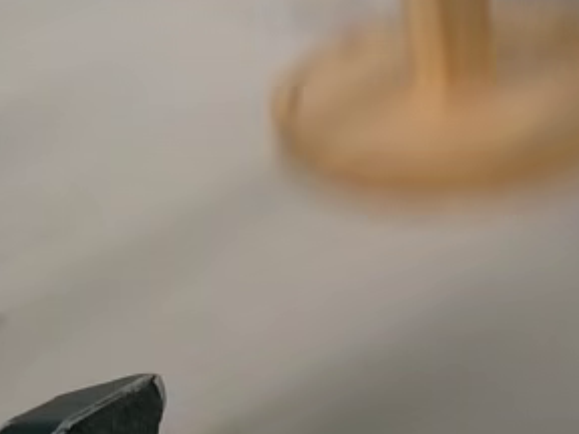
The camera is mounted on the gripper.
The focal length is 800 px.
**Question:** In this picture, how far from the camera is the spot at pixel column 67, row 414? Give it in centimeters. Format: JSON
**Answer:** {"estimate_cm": 7.9}

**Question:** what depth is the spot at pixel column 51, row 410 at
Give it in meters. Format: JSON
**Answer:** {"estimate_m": 0.081}

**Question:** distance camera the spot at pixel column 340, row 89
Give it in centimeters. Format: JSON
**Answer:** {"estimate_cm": 26.5}

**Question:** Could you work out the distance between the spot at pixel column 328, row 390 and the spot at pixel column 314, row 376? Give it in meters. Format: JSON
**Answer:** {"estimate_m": 0.006}

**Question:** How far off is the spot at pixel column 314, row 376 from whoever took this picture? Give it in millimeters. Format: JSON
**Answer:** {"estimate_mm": 166}

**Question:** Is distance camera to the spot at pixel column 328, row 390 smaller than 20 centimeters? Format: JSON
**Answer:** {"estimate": true}

